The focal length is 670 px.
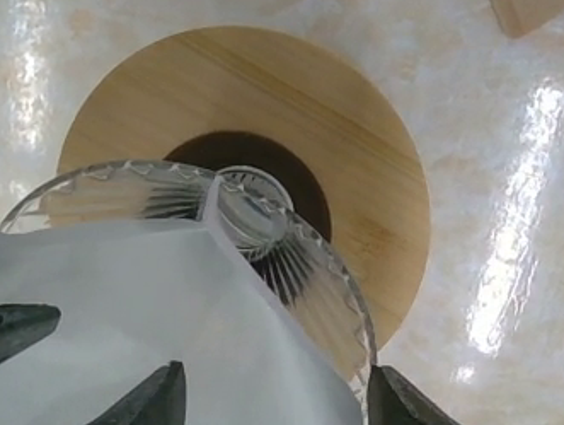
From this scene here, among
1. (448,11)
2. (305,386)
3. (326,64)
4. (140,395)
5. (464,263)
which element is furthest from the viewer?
(464,263)

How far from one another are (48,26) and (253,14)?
10.6cm

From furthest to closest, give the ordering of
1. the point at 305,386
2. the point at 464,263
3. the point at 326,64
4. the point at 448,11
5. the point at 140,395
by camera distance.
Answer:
1. the point at 464,263
2. the point at 448,11
3. the point at 326,64
4. the point at 305,386
5. the point at 140,395

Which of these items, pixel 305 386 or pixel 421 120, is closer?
pixel 305 386

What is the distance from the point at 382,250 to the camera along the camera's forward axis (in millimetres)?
204

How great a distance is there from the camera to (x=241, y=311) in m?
0.158

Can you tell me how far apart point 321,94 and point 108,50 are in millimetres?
189

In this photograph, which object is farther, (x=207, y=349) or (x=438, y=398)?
(x=438, y=398)

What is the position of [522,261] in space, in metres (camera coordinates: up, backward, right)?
(-0.026, -0.341, 0.124)

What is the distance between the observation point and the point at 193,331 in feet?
0.520

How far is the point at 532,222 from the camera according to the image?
1.102ft

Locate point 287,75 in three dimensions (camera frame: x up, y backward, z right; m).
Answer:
(0.039, -0.198, 0.002)

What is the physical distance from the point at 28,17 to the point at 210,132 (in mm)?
198

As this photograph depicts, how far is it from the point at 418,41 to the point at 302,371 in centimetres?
21.6

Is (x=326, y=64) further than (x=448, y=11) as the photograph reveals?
No

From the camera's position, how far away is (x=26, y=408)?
16.1cm

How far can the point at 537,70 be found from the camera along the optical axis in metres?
0.320

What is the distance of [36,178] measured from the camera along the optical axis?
37.3cm

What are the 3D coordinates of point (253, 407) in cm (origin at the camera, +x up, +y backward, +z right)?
(-4.7, -15.7, -0.7)

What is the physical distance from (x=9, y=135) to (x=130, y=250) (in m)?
0.246

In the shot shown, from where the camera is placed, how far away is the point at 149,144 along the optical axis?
0.209 meters

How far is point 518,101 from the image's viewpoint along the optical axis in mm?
325
